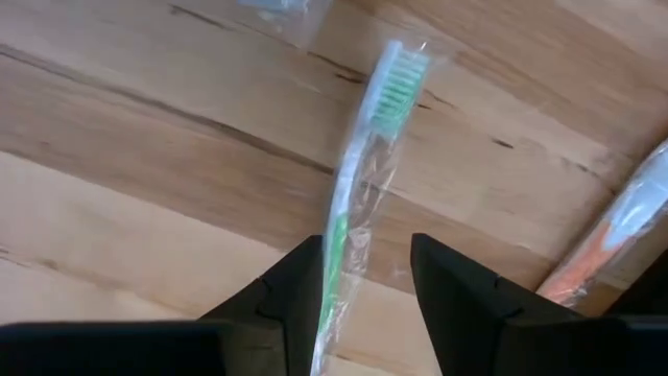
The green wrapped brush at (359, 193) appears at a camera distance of 14 cm.
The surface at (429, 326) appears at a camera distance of 9 cm.
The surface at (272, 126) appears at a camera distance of 13 cm.
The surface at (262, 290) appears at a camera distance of 7 cm.
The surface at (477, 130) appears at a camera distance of 13 cm.
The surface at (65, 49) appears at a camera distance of 11 cm.
